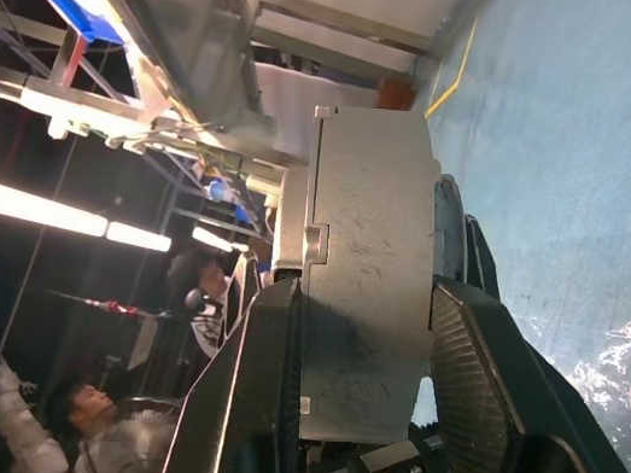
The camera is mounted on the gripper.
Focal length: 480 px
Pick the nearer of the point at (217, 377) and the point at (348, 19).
the point at (217, 377)

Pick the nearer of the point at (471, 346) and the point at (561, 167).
the point at (471, 346)

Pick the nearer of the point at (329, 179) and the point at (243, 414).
the point at (243, 414)

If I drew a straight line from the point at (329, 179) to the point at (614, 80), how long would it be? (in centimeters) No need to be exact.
approximately 26 cm

